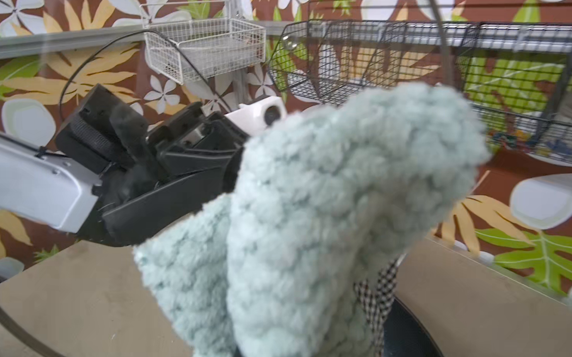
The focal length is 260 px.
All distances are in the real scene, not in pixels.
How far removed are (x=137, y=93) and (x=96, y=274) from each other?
0.406 meters

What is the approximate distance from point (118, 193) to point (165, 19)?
0.556 meters

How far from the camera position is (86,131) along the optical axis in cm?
22.4

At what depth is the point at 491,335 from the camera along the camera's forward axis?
45.0cm

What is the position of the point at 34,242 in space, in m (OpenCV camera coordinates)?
(-0.589, 0.141, 0.575)

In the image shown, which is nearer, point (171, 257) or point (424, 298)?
point (171, 257)

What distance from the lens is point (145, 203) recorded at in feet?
0.665

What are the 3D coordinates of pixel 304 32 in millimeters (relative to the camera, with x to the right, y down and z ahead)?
(44, -330, 617)

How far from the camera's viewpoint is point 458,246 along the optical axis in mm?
618

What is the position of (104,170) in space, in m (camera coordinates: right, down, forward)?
(-0.184, -0.007, 0.249)

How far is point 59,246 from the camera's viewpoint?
0.618m

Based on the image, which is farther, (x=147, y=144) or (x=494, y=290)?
(x=494, y=290)

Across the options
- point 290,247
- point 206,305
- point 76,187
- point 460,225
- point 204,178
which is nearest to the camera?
point 290,247

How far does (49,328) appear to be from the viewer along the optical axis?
1.452ft

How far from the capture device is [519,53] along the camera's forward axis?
420 mm

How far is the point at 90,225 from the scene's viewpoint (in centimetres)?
25.7

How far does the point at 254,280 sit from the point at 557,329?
627mm

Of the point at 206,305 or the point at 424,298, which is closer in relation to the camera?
the point at 206,305

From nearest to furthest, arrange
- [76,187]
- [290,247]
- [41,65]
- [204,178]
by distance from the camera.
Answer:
[290,247] → [204,178] → [76,187] → [41,65]

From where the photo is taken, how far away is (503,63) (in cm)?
43.6

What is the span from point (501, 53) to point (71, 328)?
0.841 m

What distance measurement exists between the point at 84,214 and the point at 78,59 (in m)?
0.449

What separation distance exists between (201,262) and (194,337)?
0.026 meters
